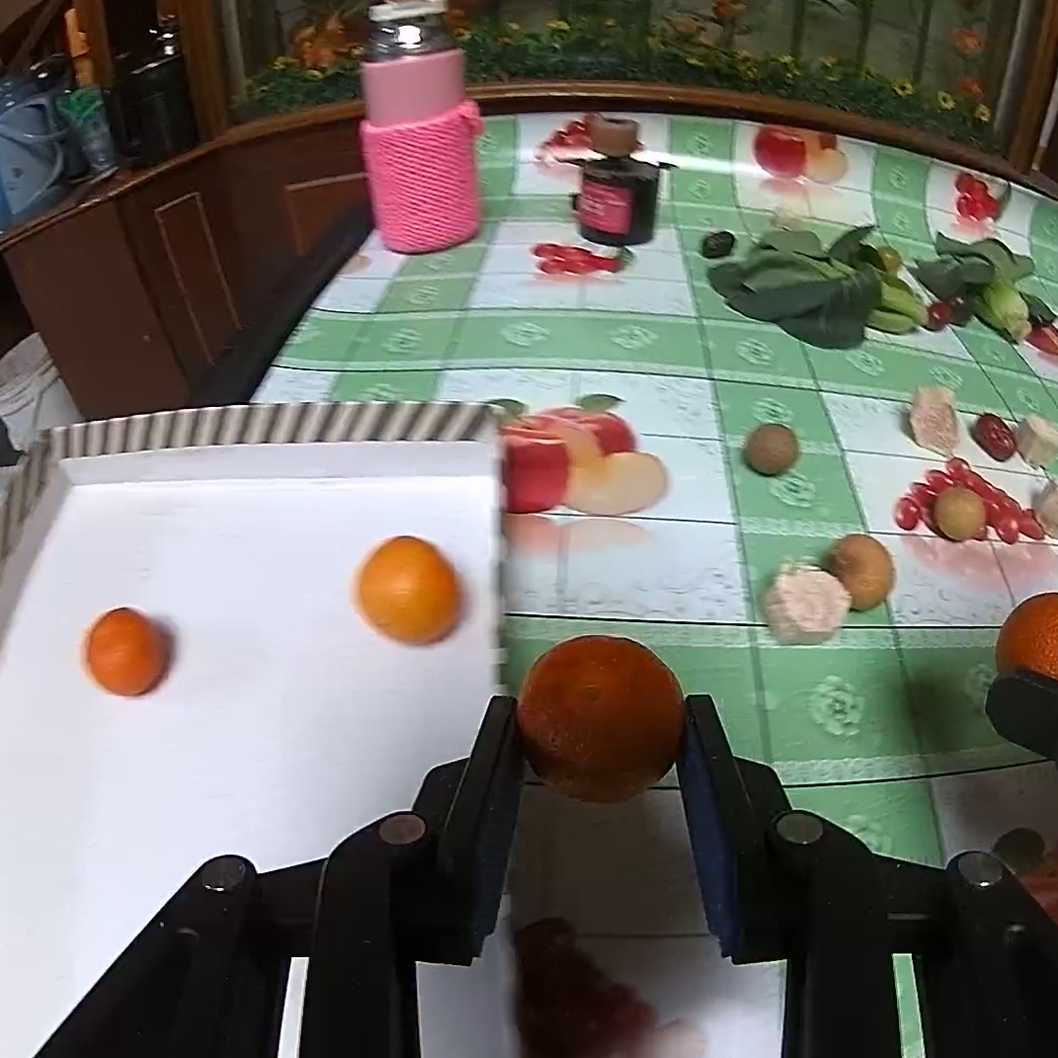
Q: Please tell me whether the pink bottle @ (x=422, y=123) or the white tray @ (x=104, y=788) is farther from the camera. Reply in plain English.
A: Of the pink bottle @ (x=422, y=123) and the white tray @ (x=104, y=788), the one farther from the camera is the pink bottle.
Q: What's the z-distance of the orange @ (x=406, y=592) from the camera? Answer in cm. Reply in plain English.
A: The z-distance from the camera to the orange @ (x=406, y=592) is 17.9 cm.
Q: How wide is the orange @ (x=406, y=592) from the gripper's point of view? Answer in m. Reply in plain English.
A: The orange @ (x=406, y=592) is roughly 0.035 m across.
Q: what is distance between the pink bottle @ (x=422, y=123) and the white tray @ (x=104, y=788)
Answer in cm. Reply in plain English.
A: Measured in 3D, the distance from the pink bottle @ (x=422, y=123) to the white tray @ (x=104, y=788) is 38.8 cm.
